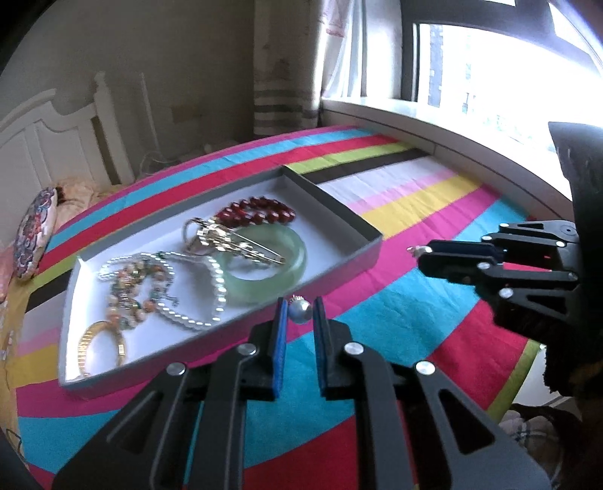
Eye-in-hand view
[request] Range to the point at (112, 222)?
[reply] 11 in
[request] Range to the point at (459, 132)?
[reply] 14 in
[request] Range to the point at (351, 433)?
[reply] 4 in
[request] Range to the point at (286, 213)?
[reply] 8 in
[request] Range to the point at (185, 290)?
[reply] 7 in
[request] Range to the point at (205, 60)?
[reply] 29 in
